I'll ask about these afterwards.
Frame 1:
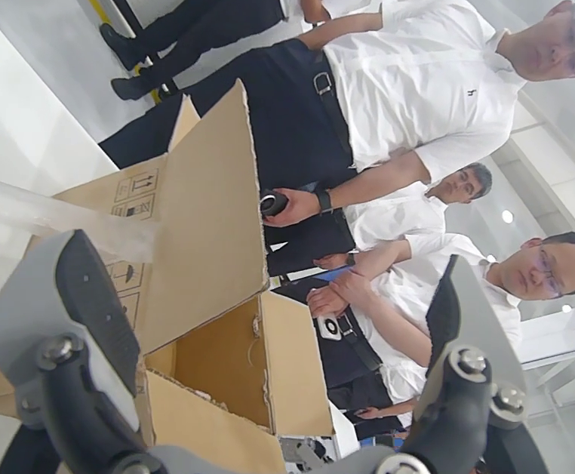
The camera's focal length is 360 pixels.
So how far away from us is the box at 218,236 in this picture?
The camera is separated from the box at 218,236 by 0.246 m.
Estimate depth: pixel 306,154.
From the viewpoint of this photo, pixel 306,154 is 0.977 m away.
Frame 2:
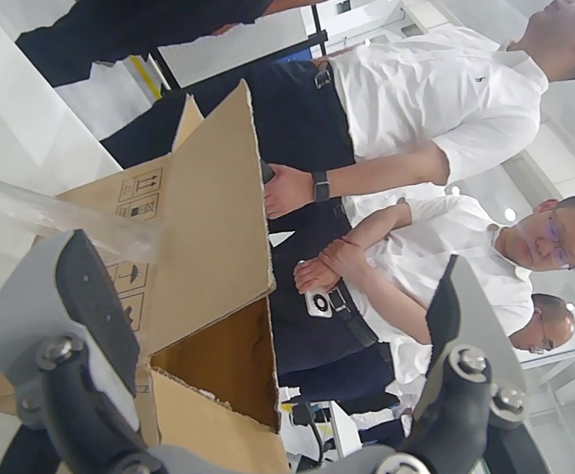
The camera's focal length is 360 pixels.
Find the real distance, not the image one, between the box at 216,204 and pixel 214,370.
Pixel 214,370 lies at a distance from the box at 216,204 of about 0.363 m.
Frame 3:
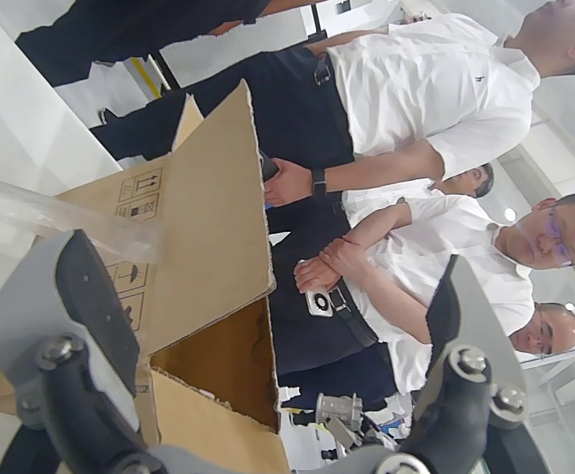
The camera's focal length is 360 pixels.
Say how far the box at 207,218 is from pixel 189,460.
The distance from the box at 207,218 to pixel 189,460 is 0.223 m.
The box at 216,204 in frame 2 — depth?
Looking through the camera, the box at 216,204 in frame 2 is about 0.274 m away.
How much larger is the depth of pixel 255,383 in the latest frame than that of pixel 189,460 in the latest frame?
Measured from the camera, pixel 255,383 in the latest frame sits behind pixel 189,460 in the latest frame by 0.449 m.
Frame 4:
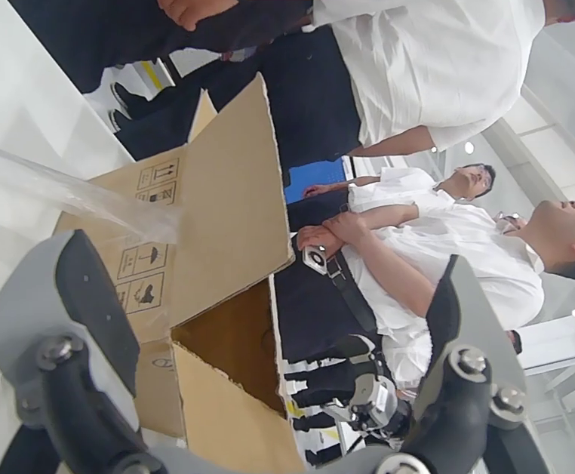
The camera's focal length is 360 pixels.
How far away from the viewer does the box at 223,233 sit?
Looking through the camera, the box at 223,233 is about 0.270 m away.
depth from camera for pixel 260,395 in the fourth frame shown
Pixel 260,395 in the fourth frame shown sits 0.499 m from the camera.
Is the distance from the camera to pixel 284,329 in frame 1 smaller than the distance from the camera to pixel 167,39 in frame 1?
Yes
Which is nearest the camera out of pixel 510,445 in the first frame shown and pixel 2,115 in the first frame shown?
Of pixel 2,115 in the first frame shown and pixel 510,445 in the first frame shown, the one nearer the lens is pixel 510,445 in the first frame shown.
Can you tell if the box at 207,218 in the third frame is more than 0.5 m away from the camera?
No
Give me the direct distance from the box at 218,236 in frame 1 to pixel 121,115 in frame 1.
A string stretched from the box at 218,236 in frame 1 to pixel 121,115 in frame 1 would measure 1.986 m.
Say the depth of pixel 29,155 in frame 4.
Relative to the camera, pixel 29,155 in frame 4 sits at a depth of 0.378 m.
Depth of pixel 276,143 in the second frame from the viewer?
The z-distance from the camera to pixel 276,143 in the second frame is 0.942 m.
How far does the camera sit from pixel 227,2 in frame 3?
The distance from the camera to pixel 227,2 in frame 3 is 0.787 m.
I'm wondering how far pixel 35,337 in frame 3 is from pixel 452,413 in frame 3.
In the real scene, pixel 452,413 in frame 3 and pixel 35,337 in frame 3 are separated by 0.090 m, point to point.
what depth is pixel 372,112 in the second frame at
The range from the camera to pixel 372,112 in the second frame is 0.904 m.
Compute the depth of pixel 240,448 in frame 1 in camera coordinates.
The photo places pixel 240,448 in frame 1 at a depth of 0.326 m.
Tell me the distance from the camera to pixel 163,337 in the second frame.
The camera sees pixel 163,337 in the second frame at a depth of 0.238 m.
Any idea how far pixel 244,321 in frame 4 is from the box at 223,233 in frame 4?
Measured point to point, pixel 244,321 in frame 4 and the box at 223,233 in frame 4 are 0.334 m apart.
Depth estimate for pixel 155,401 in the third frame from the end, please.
Pixel 155,401 in the third frame from the end lies at roughly 0.231 m from the camera.
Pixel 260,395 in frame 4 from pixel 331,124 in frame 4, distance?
The actual distance between pixel 260,395 in frame 4 and pixel 331,124 in frame 4 is close to 0.676 m.
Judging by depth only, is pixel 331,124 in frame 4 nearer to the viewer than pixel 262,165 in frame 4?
No
